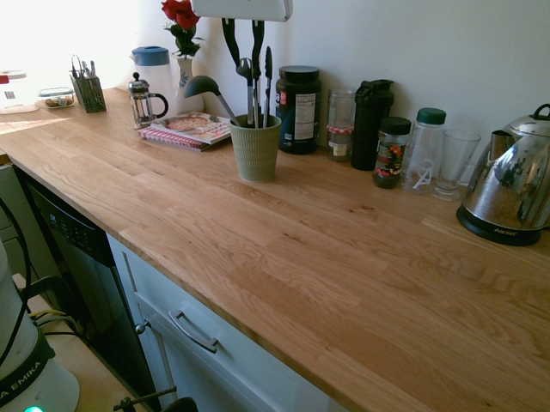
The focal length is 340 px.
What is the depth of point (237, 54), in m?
0.722
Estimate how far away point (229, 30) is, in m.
0.692
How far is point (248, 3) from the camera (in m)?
0.642
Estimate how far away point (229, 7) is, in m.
0.656
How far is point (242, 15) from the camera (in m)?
0.660
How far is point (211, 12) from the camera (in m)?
0.671
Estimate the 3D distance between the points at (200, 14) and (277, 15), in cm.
15.8
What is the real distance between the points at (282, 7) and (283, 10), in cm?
0.6
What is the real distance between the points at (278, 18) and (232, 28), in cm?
10.2
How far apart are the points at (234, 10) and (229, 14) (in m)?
0.013
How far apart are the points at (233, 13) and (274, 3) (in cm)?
8.6
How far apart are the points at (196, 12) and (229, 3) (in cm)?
7.6
